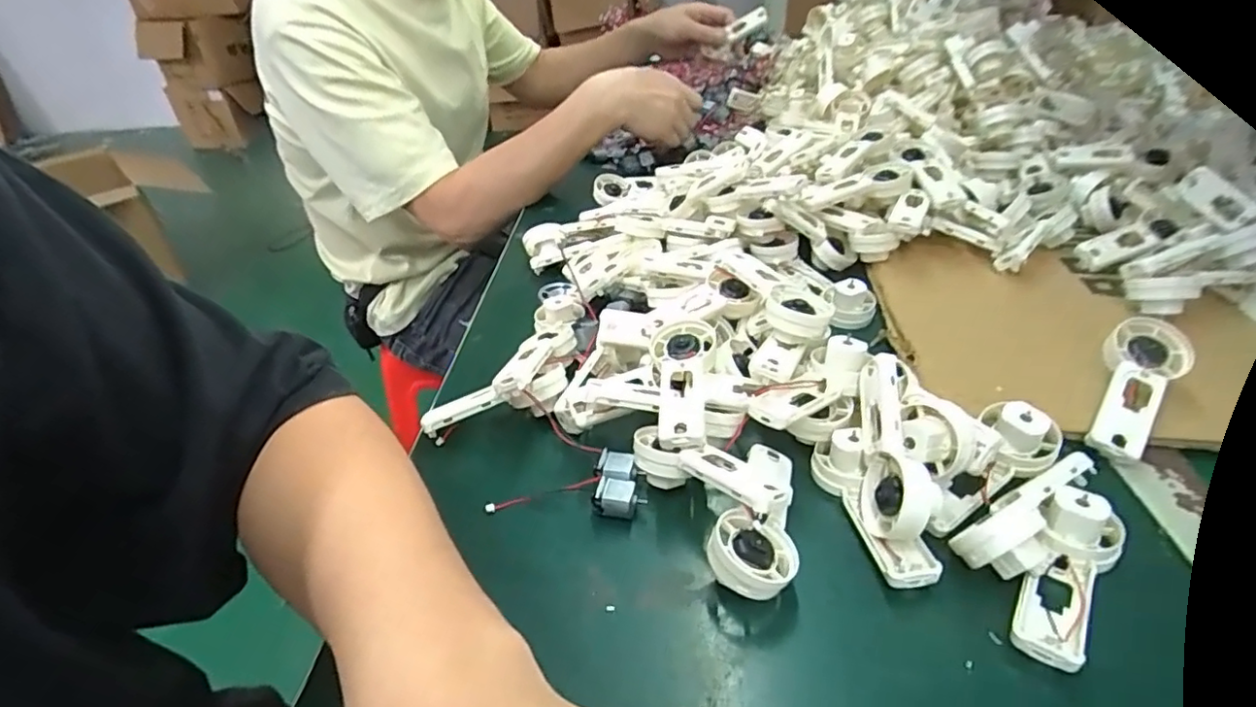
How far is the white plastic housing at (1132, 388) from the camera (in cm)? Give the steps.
Opposite edges: (1168, 322), (1095, 449)
Real size ≈ 8.0 cm
Size in pixels = √((1168 - 1095)² + (449 - 322)²) = 146 px
Focal length ≈ 620 px
Depth = focal length × real size / size in pixels = 620 × 8.0 / 146 = 34.0 cm
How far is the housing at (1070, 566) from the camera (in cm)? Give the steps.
Opposite edges: (1095, 493), (1038, 661)
Real size ≈ 7.6 cm
Size in pixels = √((1095 - 1038)² + (661 - 493)²) = 177 px
Depth = focal length × real size / size in pixels = 620 × 7.6 / 177 = 26.6 cm
